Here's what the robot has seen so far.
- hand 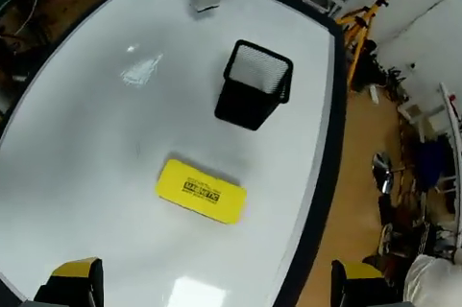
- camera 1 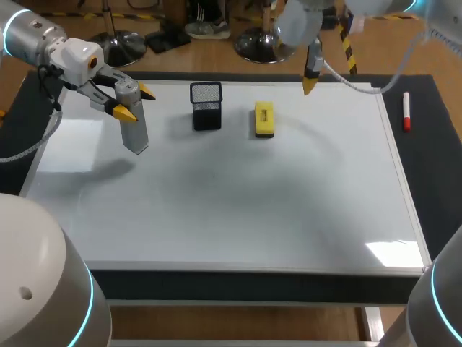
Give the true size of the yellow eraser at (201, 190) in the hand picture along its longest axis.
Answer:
0.113 m
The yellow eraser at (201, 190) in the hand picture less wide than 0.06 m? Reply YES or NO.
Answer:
YES
